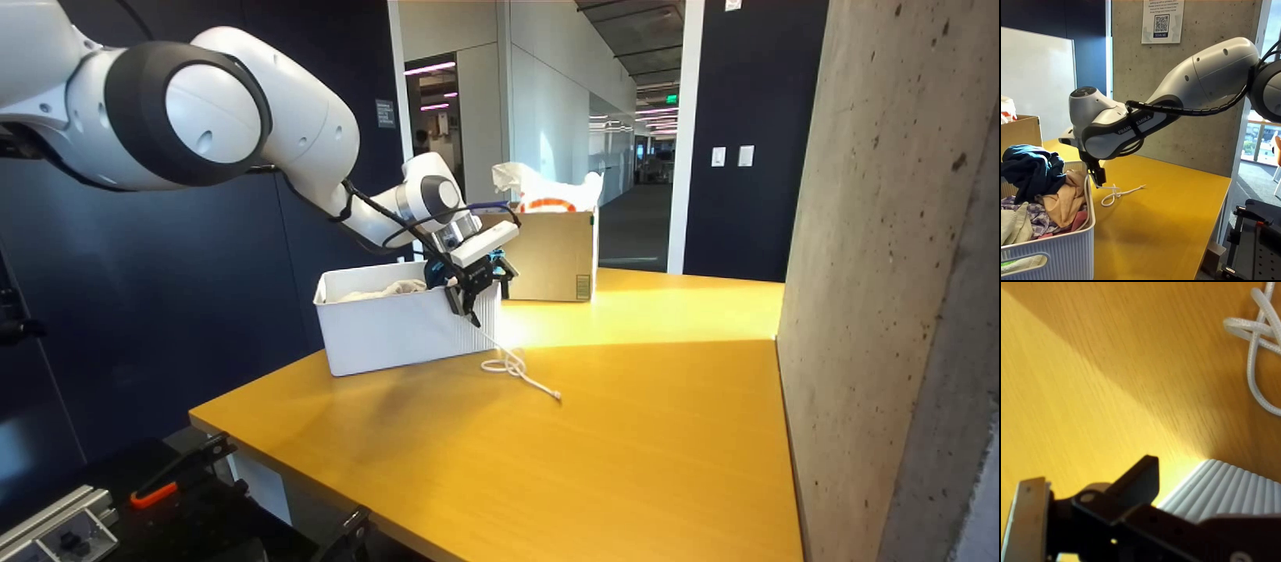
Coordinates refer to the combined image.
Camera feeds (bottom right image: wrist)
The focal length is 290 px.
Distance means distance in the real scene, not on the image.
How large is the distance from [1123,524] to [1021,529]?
31 mm

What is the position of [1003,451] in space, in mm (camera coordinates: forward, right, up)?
(375, -168, -36)

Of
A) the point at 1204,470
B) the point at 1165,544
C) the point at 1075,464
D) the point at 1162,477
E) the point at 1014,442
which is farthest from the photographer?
the point at 1014,442

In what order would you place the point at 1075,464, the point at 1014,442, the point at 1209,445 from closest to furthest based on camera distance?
1. the point at 1209,445
2. the point at 1075,464
3. the point at 1014,442

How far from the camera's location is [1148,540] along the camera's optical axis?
0.079 meters

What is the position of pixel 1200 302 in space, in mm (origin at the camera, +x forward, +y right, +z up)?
(247, 52, 105)

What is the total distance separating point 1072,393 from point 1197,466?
0.155 metres

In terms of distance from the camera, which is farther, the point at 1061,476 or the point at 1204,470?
the point at 1061,476

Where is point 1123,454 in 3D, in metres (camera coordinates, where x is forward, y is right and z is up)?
(0.302, -0.017, -0.034)

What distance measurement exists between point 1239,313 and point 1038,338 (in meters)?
0.217

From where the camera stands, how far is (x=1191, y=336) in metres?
0.254

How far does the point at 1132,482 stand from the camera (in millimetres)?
121

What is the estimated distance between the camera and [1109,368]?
11.63 inches

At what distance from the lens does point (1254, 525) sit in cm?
8.6

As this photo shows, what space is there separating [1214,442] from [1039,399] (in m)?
0.204

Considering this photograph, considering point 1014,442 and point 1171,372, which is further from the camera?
point 1014,442

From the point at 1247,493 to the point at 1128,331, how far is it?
185 mm

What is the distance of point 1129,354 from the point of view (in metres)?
0.283

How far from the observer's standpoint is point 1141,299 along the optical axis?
271 millimetres

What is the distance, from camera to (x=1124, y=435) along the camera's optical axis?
29.8 centimetres

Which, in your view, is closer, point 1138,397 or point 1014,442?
point 1138,397

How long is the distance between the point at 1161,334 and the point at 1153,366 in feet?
0.100

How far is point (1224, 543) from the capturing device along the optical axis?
73 millimetres
